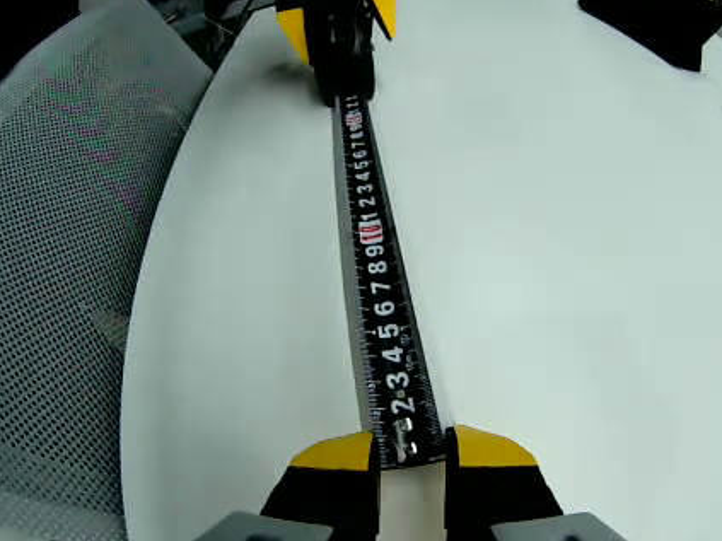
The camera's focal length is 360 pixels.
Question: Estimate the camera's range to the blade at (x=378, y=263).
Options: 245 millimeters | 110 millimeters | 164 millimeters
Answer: 164 millimeters

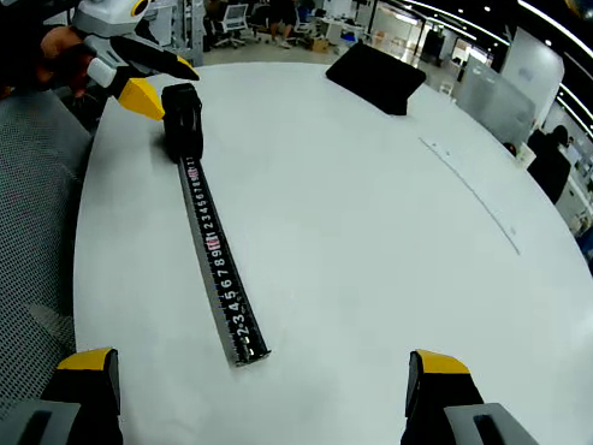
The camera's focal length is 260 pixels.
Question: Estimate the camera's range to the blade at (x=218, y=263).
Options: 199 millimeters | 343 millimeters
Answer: 199 millimeters

